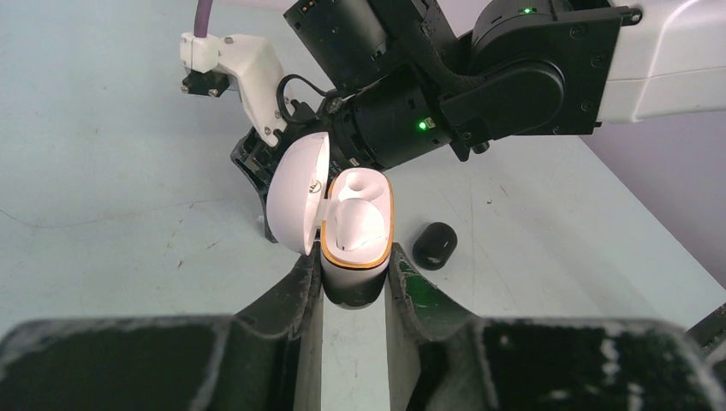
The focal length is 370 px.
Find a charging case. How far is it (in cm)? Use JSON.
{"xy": [351, 216], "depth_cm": 10.9}
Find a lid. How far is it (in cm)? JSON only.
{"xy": [298, 184], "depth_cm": 10.8}
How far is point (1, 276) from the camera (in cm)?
26.1
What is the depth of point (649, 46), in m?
0.160
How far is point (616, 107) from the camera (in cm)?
18.0
